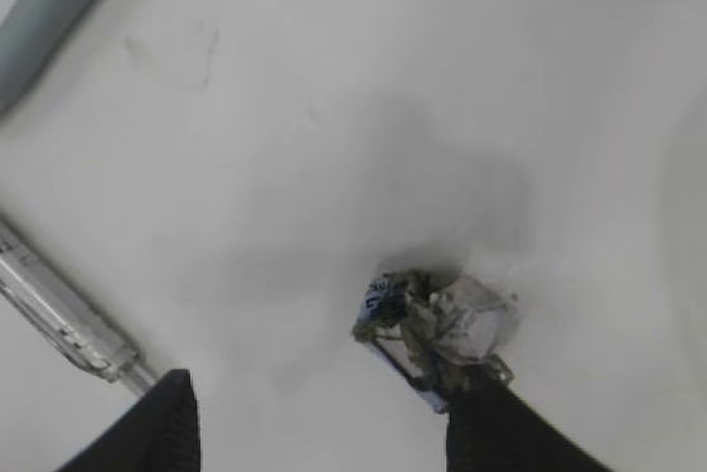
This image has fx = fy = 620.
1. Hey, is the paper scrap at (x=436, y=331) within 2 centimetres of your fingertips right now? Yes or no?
No
